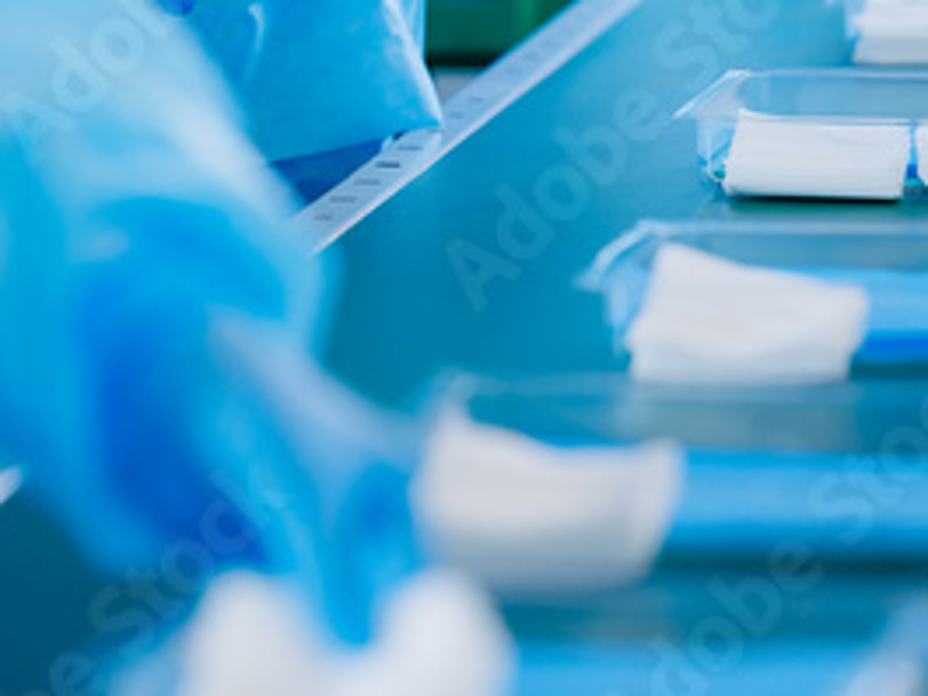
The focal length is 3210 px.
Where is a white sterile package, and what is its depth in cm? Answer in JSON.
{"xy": [544, 505], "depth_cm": 107.5}
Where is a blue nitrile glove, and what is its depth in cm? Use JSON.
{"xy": [274, 463], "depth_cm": 103.5}
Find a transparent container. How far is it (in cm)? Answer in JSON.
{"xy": [817, 459], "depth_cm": 111.9}
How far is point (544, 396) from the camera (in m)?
1.158
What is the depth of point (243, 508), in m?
1.058
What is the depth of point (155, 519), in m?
1.036
